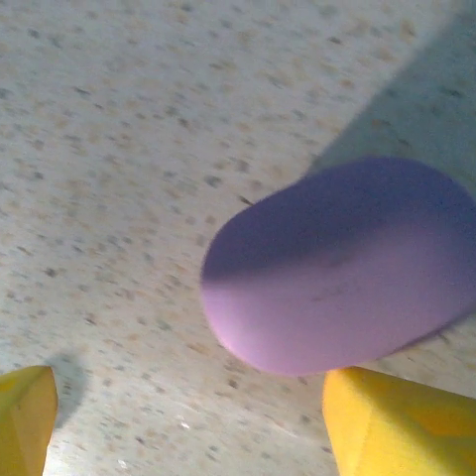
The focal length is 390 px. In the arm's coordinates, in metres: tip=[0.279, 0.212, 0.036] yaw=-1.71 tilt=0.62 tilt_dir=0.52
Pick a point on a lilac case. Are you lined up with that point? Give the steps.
Lilac case: at (350, 262)
Spot straight below the gripper: (223, 358)
Error right in the picture ≈ 0.036 m
Error up in the picture ≈ 0.029 m
Picture right, in the arm's axes = (cos(yaw), sin(yaw)) = (cos(-1.71), sin(-1.71)) = (-0.139, -0.990)
Picture up, in the arm's axes = (-sin(yaw), cos(yaw)) = (0.990, -0.139)
Move = error right * picture right + error up * picture up = 0.036 * (-0.139, -0.990) + 0.029 * (0.990, -0.139) = (0.024, -0.040) m
Target = tip + move = (0.279, 0.212) + (0.024, -0.040) = (0.303, 0.172) m
Length of the move = sqrt(0.024^2 + (-0.040)^2) = 0.047 m
Lined up (within 0.02 m)? 0.047 >= 0.02, so no
